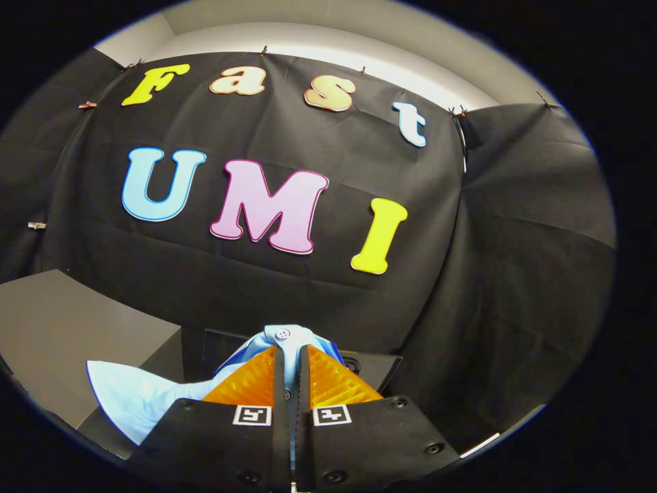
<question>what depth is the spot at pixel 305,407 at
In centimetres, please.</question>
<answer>6.7</answer>
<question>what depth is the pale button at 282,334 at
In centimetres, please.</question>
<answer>13.2</answer>
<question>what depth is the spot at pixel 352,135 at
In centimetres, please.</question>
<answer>74.1</answer>
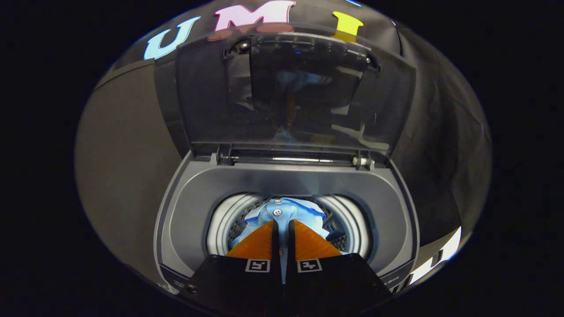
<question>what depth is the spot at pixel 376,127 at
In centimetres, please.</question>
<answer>17.4</answer>
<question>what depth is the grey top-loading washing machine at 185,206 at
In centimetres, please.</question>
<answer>15.8</answer>
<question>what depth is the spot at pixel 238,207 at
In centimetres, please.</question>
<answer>22.4</answer>
